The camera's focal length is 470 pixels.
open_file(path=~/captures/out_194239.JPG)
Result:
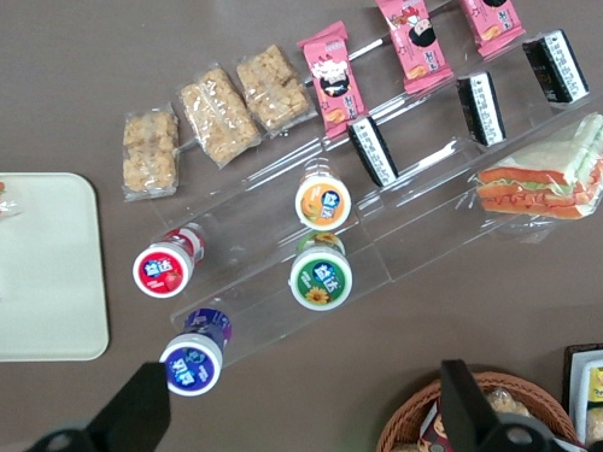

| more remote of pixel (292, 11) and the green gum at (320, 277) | Pixel (292, 11) |
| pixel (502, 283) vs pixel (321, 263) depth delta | 238 millimeters |
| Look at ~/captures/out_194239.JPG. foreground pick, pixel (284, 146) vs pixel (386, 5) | Pixel (386, 5) |
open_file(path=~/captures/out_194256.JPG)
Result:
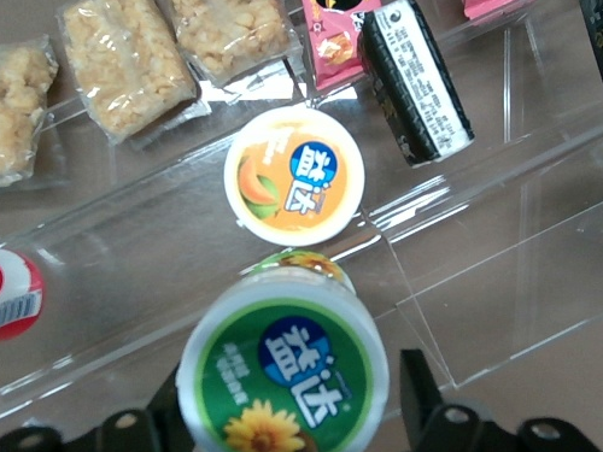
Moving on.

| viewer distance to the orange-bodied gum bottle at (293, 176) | 179 millimeters |
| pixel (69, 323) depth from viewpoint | 362 millimeters |
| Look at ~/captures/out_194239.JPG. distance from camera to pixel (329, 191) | 454 millimeters |
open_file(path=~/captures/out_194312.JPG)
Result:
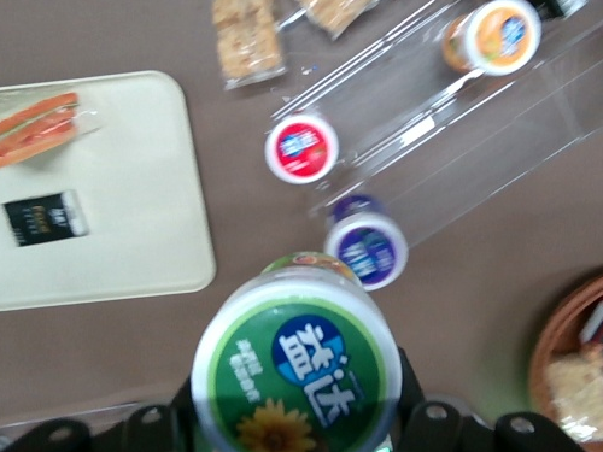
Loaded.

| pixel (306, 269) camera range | 134 millimeters |
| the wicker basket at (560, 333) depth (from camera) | 542 millimeters |
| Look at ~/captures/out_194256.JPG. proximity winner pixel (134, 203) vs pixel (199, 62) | Pixel (199, 62) |
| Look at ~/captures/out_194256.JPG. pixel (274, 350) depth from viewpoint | 125 millimeters |
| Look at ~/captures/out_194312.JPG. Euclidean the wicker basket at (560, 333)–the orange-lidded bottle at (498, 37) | 381 millimeters |
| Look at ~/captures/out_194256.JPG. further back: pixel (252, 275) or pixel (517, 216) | Pixel (517, 216) |
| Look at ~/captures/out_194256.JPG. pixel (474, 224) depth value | 345 millimeters |
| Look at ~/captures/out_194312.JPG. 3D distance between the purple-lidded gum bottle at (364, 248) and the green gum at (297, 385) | 210 millimeters |
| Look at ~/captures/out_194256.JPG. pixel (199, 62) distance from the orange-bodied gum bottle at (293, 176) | 160 millimeters |
